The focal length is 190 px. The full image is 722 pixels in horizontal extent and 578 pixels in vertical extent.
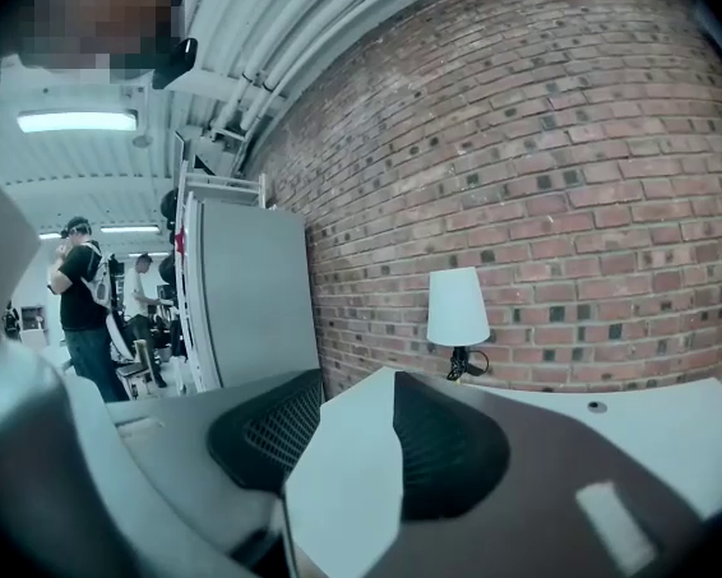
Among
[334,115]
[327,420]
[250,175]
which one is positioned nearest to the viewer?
[327,420]

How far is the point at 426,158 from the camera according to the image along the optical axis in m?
0.561

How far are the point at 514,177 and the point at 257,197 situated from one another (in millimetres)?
1594

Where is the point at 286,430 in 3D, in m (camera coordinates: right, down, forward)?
(-0.032, 0.062, 0.071)

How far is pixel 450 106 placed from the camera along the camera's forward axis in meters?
0.460

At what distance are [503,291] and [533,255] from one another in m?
0.130

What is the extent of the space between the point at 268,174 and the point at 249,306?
124.0 centimetres

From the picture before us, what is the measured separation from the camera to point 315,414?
0.321ft

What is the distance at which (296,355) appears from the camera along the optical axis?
0.896m

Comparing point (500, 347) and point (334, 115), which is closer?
point (500, 347)

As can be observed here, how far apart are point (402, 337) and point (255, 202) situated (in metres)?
1.472

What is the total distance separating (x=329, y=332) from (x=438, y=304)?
0.699 m

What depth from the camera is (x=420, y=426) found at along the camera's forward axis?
76 millimetres

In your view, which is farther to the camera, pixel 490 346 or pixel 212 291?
pixel 212 291

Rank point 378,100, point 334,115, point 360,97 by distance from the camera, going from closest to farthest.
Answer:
point 378,100, point 360,97, point 334,115

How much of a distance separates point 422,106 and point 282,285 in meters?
0.945

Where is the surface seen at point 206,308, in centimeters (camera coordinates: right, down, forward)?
(-57.9, 7.9, 60.6)

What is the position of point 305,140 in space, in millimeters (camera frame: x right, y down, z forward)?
(-345, -920, 984)

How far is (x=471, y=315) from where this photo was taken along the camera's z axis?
15.92 inches

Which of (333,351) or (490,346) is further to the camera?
(333,351)

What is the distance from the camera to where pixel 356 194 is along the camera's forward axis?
78.3 centimetres

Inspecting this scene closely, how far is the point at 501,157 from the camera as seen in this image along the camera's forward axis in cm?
41.3

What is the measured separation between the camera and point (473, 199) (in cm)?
49.4
